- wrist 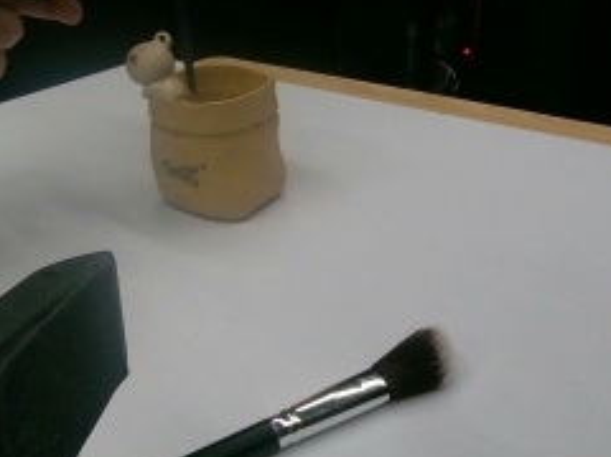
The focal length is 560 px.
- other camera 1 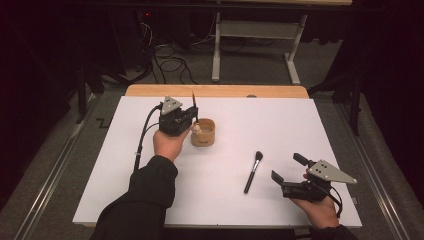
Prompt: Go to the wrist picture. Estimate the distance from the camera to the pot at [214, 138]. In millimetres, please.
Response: ~310 millimetres

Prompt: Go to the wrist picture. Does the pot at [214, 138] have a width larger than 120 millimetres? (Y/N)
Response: N

